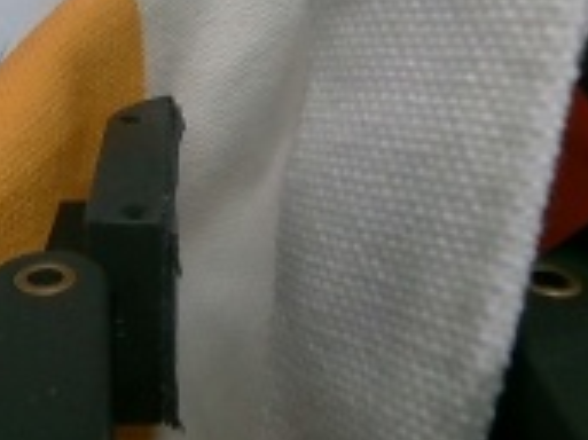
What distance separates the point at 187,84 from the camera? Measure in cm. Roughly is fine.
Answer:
14 centimeters
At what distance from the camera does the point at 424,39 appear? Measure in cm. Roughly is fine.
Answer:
7 centimeters
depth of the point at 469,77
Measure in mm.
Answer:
71 millimeters
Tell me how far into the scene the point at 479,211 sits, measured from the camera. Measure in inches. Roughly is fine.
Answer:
3 inches
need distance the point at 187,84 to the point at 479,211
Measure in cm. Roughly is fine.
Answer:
9 centimeters
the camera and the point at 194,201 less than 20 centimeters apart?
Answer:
yes
